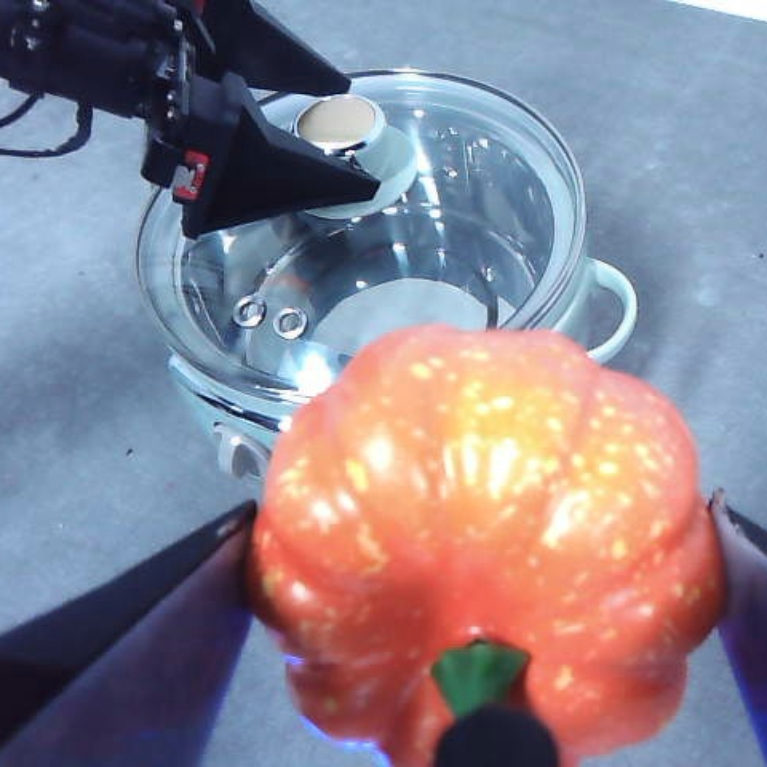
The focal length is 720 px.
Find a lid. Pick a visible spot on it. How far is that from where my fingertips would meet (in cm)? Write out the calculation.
Where the fingertips would meet: pixel (483, 520), depth ≈ 13.4 cm
Lid: pixel (468, 235), depth ≈ 49.1 cm
Ahead = object depth - fingertip depth = 49.1 - 13.4 = 35.7 cm
Right of the fingertips ≈ -1.0 cm
Down from the fingertips ≈ -12.5 cm
Total distance = √(ahead² + right² + down²) = √(35.7² + (-1.0)² + (-12.5)²) = 37.8 cm
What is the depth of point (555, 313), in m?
0.358
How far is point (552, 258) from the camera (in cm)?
38.5
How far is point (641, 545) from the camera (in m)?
0.099
